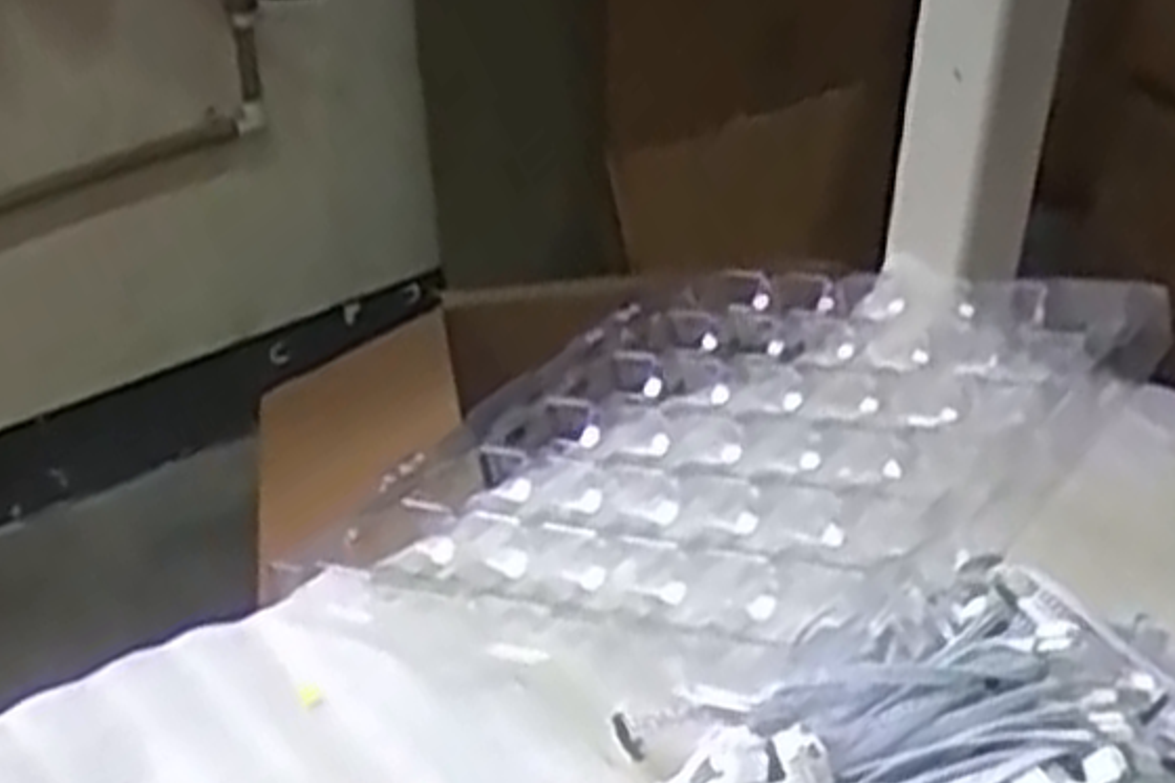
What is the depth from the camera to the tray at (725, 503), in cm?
58.2
